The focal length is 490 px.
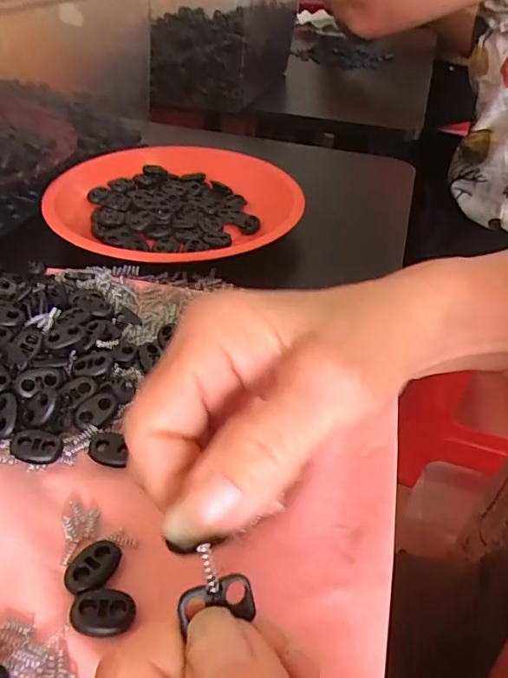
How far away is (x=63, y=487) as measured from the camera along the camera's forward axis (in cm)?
21.4

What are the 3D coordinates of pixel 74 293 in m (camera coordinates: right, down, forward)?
(-0.108, -0.027, 0.297)

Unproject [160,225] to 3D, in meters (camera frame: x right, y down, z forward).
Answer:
(-0.072, -0.087, 0.378)

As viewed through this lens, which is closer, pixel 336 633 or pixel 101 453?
pixel 336 633

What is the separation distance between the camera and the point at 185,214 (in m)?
0.394

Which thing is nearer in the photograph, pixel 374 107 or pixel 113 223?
pixel 113 223

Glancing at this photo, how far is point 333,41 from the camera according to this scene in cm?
108.9

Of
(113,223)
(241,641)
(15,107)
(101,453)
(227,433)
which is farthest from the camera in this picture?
(15,107)

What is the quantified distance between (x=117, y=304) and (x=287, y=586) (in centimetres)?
19.2

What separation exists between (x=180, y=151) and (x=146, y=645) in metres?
0.424

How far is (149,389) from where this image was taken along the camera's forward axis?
0.149 metres

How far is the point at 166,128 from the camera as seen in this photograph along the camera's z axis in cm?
57.4

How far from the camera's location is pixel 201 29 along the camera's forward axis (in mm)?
775

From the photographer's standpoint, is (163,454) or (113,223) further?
(113,223)

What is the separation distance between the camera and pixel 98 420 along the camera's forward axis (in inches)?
9.15

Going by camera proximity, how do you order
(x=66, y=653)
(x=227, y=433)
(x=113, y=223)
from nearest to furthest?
(x=227, y=433)
(x=66, y=653)
(x=113, y=223)

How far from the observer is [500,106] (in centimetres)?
68.5

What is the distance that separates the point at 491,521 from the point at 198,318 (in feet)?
2.667

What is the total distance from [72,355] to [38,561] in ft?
0.343

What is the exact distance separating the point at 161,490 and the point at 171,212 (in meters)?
0.282

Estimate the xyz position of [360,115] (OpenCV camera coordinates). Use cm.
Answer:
(20.7, -43.6, 96.1)

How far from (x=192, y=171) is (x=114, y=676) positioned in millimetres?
414

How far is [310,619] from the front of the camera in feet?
0.585
